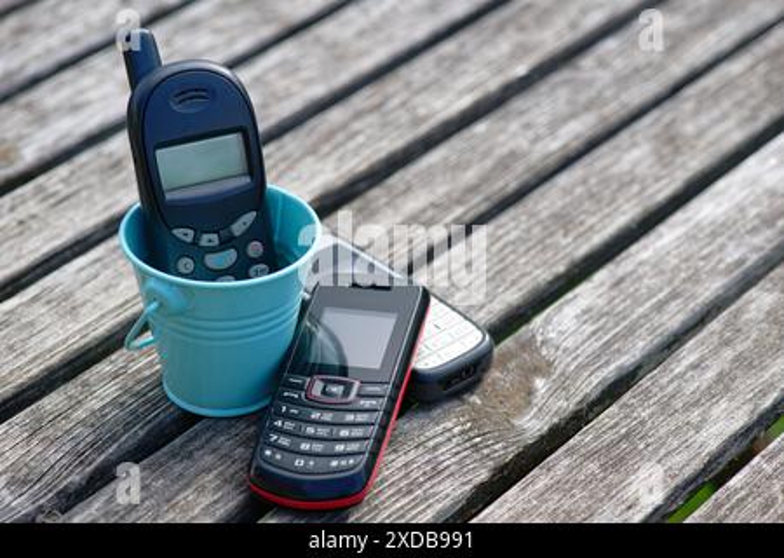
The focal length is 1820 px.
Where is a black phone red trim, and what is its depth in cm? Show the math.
Location: (375, 468)
Edge pixels: (304, 510), (429, 307)
Apparent size = √((429 - 304)² + (510 - 307)²) = 238 px
Physical size ≈ 10.4 cm
Depth = focal length · physical size / apparent size = 1820 · 10.4 / 238 = 79.5 cm
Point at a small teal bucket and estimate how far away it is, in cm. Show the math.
Location: (223, 316)
Edge pixels: (168, 394), (305, 203)
Apparent size = √((305 - 168)² + (394 - 203)²) = 235 px
Physical size ≈ 10.5 cm
Depth = focal length · physical size / apparent size = 1820 · 10.5 / 235 = 81.3 cm
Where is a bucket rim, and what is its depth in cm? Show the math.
Location: (232, 283)
Edge pixels: (126, 257), (319, 244)
Apparent size = √((319 - 126)² + (257 - 244)²) = 193 px
Physical size ≈ 8.4 cm
Depth = focal length · physical size / apparent size = 1820 · 8.4 / 193 = 79.2 cm
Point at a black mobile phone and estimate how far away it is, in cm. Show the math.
Location: (197, 168)
Edge pixels: (147, 30), (230, 279)
Apparent size = √((230 - 147)² + (279 - 30)²) = 262 px
Physical size ≈ 11.5 cm
Depth = focal length · physical size / apparent size = 1820 · 11.5 / 262 = 79.9 cm
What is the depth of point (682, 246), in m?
0.950
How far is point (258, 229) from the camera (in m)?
0.823
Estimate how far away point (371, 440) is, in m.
0.795
